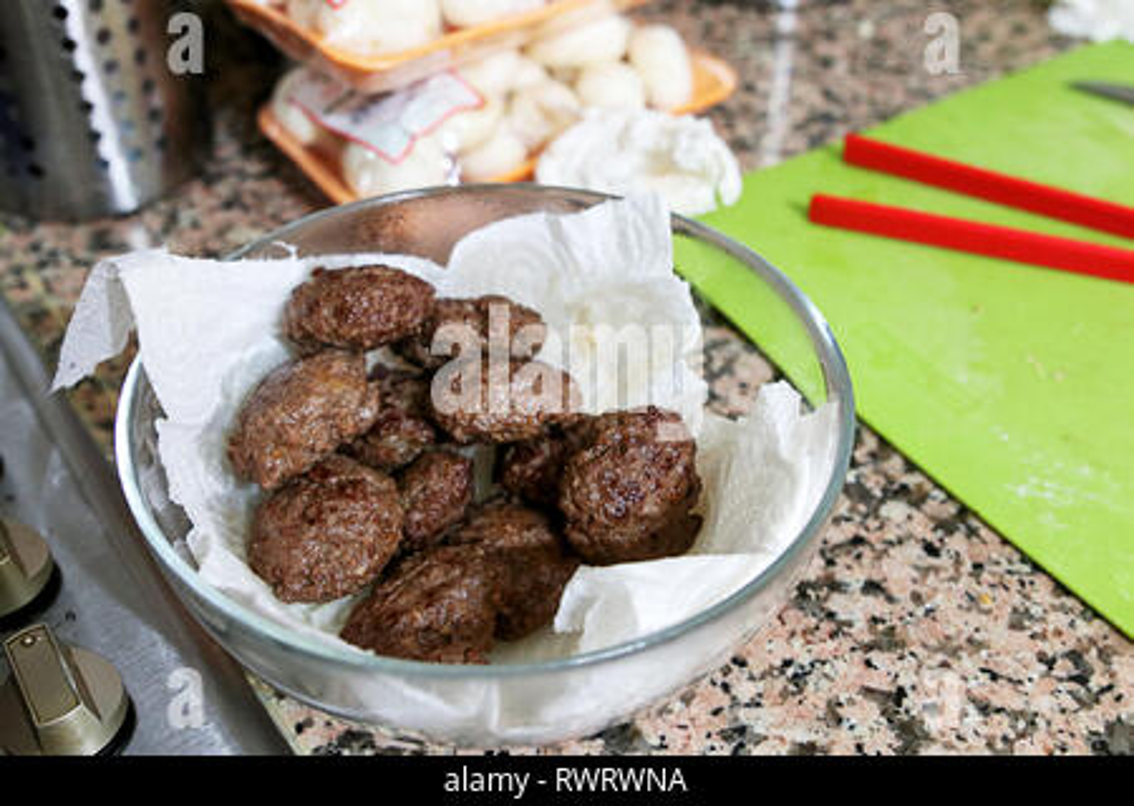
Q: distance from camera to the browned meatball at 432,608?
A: 46.4 centimeters
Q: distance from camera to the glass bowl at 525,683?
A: 41.3 centimeters
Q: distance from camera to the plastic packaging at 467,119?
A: 68.9 centimeters
